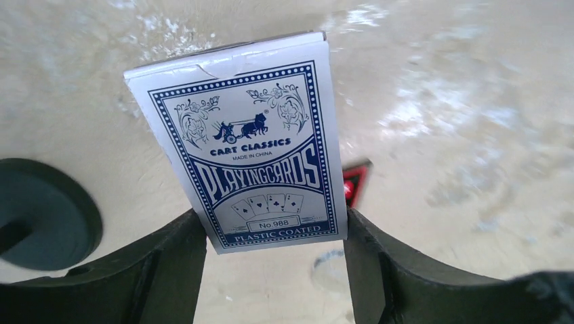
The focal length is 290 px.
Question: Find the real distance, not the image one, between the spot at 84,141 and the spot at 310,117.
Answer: Estimated: 21.5cm.

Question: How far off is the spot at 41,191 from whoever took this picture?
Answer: Its depth is about 23.5cm.

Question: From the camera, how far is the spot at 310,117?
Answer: The camera is 10.2cm from the spot at 310,117.

